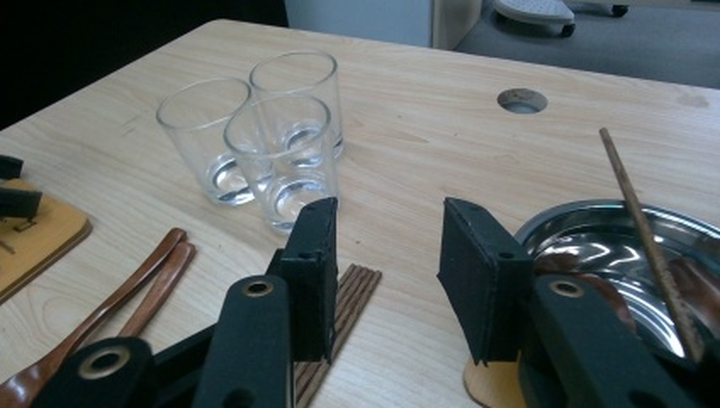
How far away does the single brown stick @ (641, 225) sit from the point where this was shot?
It's about 19.7 centimeters away.
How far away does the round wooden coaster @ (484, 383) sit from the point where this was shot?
It's about 20.0 centimeters away.
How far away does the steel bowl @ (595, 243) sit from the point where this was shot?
It's about 22.2 centimeters away.
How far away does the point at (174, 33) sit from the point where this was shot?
It's about 139.7 centimeters away.
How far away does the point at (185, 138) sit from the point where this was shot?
It's about 27.0 centimeters away.
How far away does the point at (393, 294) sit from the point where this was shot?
It's about 24.6 centimeters away.
